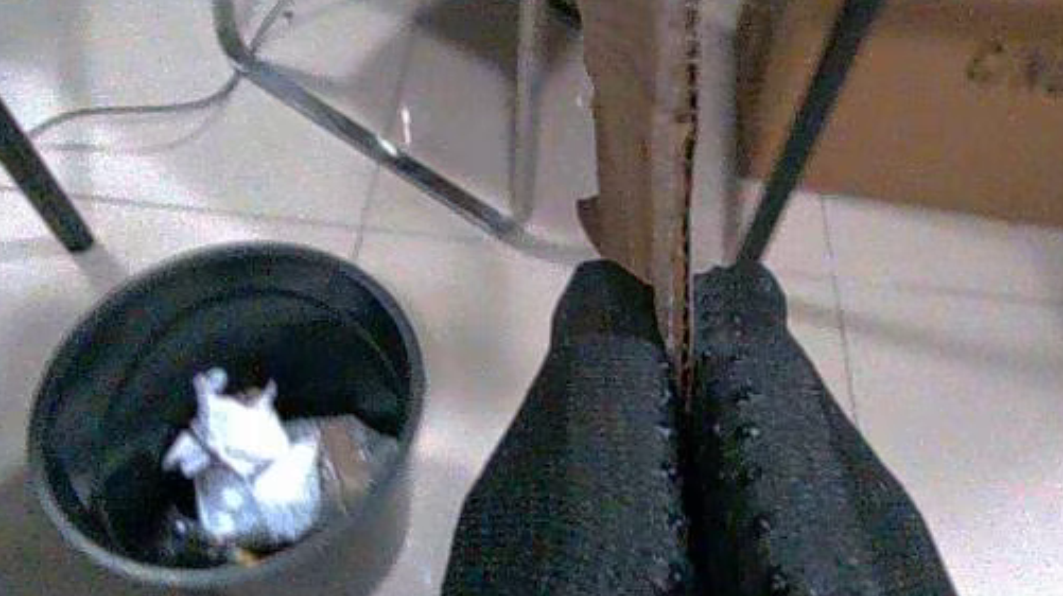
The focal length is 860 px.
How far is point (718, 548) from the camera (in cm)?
6.2
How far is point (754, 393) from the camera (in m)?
0.07
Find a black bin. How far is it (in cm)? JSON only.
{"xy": [287, 314], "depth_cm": 67.9}
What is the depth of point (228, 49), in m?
1.03
